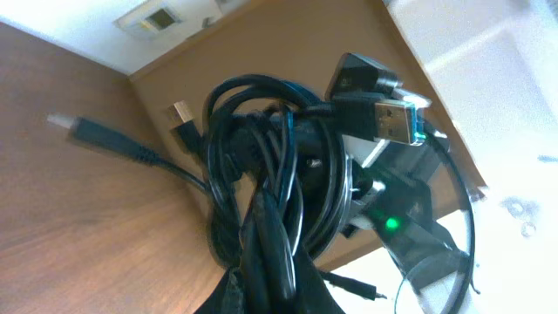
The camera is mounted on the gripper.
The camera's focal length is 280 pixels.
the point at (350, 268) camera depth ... 0.91 m.
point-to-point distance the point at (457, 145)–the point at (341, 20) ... 0.50 m.
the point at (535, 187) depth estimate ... 2.28 m.
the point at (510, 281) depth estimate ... 2.47 m.
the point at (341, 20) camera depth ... 0.85 m.
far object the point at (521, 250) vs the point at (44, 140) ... The point at (521, 250).
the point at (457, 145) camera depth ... 0.80 m.
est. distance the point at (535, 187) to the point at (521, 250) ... 0.58 m.
